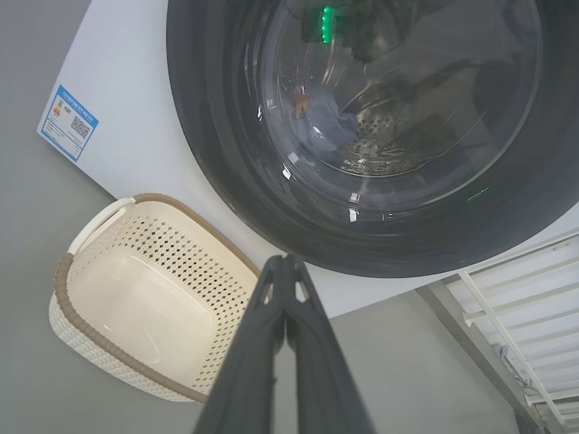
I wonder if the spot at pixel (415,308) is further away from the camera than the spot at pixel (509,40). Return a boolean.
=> True
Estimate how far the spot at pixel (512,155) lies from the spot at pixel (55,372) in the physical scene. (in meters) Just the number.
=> 0.583
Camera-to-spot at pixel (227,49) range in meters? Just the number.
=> 0.303
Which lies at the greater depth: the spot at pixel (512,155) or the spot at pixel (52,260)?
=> spot at pixel (52,260)
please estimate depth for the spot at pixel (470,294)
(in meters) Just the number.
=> 1.378
